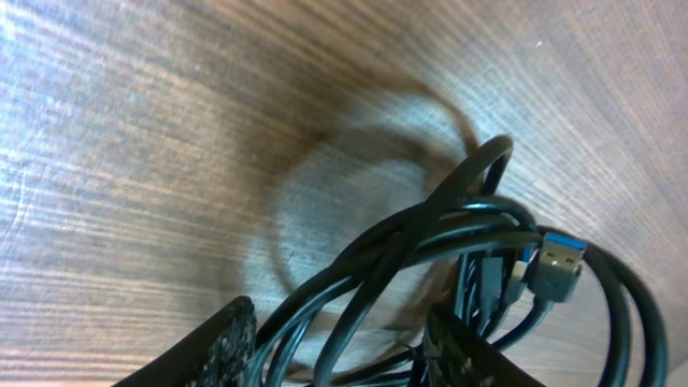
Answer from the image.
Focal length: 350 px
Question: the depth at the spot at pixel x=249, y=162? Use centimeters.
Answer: 10.4cm.

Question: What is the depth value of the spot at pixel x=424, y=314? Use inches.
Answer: Approximately 7.5in.

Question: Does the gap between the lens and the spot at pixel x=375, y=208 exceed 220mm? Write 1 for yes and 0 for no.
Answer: 0

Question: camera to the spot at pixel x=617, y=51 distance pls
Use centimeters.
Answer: The spot at pixel x=617, y=51 sits about 13.8cm away.

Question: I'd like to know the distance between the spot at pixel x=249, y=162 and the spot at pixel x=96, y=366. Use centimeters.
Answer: They're about 9.5cm apart.

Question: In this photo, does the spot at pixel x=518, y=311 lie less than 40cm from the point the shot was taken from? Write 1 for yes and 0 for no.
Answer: 1

